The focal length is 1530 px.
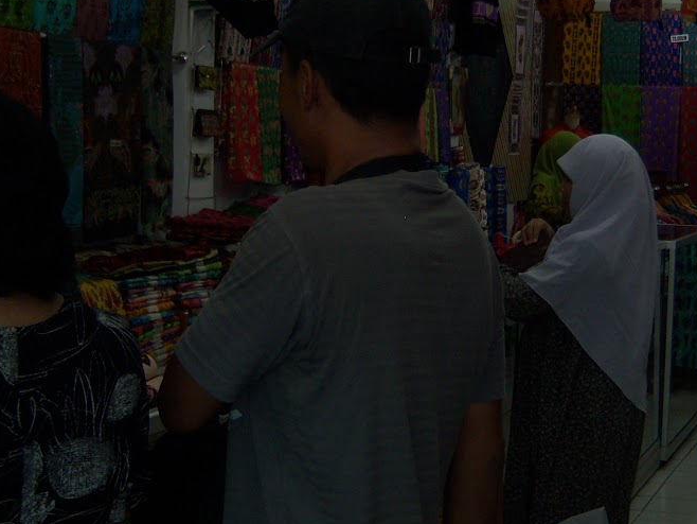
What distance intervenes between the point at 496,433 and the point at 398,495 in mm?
271

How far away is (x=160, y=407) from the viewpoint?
1941 millimetres

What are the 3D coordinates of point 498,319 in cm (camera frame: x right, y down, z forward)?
(21, 8, 215)

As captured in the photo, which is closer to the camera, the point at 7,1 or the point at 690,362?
the point at 7,1

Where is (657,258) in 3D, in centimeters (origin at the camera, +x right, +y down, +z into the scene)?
(82, -1, 410)

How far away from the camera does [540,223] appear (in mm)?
5171

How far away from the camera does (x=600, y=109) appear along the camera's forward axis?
44.2 ft

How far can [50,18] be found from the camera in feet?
21.3

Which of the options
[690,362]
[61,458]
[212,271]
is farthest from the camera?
[690,362]

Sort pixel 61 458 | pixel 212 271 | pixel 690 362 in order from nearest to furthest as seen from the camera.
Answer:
pixel 61 458
pixel 212 271
pixel 690 362

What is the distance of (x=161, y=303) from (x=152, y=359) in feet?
2.05

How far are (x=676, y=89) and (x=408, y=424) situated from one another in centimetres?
1168

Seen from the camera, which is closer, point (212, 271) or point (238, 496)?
point (238, 496)

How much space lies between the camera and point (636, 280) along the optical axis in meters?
4.11

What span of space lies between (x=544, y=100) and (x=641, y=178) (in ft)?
31.7

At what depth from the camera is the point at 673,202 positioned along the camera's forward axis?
996 cm

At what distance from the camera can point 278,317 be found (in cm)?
184

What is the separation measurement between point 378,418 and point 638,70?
467 inches

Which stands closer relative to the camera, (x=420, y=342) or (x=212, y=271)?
(x=420, y=342)

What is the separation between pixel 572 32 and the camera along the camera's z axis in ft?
44.4

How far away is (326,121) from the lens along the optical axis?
6.49 ft

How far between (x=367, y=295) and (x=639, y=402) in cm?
243

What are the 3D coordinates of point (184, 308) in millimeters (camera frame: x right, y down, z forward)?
(-613, 171, 5777)
